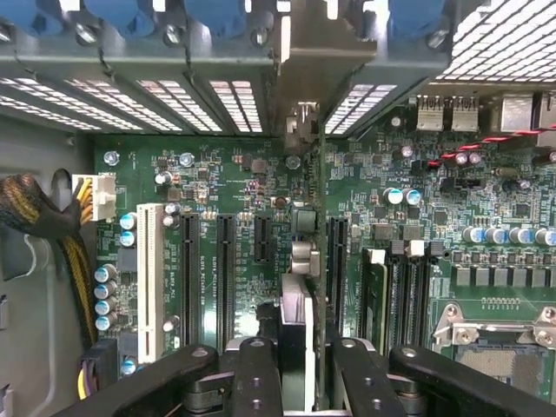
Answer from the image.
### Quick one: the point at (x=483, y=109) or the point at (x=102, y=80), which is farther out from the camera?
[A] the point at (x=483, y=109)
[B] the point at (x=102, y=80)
[A] the point at (x=483, y=109)

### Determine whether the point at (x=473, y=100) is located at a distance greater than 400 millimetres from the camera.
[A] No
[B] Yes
[A] No

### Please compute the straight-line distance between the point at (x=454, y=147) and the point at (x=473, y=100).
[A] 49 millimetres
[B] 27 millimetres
[B] 27 millimetres

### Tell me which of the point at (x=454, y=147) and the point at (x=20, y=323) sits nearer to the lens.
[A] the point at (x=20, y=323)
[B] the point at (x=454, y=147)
[A] the point at (x=20, y=323)

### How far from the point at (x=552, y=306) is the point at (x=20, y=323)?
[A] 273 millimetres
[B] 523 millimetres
[A] 273 millimetres

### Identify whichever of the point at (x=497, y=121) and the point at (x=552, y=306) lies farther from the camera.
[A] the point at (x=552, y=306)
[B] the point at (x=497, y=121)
[A] the point at (x=552, y=306)

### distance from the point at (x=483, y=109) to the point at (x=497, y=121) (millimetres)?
12 millimetres

